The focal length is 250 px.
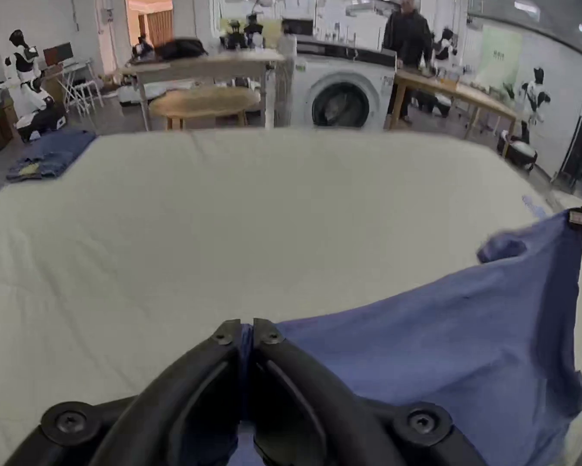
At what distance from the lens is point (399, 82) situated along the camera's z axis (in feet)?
3.90

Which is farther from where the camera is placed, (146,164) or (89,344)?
(146,164)

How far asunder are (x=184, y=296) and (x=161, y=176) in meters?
0.31

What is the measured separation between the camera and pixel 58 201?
0.36 m

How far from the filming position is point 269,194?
18.25 inches

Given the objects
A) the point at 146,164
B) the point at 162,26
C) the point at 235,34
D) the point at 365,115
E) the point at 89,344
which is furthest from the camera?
the point at 162,26

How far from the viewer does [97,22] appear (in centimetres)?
255.3

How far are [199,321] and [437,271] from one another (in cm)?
37.1

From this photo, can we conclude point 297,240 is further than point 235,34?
No

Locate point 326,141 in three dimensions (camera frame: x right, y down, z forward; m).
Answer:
(0.111, -0.264, 0.686)

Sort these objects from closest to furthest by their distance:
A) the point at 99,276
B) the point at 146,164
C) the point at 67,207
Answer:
the point at 99,276 < the point at 67,207 < the point at 146,164

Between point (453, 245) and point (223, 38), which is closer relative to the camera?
point (453, 245)

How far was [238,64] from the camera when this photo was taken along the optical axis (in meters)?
1.05

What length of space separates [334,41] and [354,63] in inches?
5.87

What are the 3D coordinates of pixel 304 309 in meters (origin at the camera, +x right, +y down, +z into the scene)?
(0.019, 0.096, 0.304)

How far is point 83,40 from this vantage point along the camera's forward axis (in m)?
2.65

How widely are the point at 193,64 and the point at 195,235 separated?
1.08 meters

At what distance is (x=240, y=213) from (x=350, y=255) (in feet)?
0.64

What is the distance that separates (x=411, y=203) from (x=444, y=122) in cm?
411.8

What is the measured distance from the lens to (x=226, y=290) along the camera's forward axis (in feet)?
1.00

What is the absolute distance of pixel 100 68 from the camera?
10.623ft

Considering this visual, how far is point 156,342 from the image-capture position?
0.24m

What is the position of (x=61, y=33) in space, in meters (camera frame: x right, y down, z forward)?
(-4.281, -3.943, 2.152)
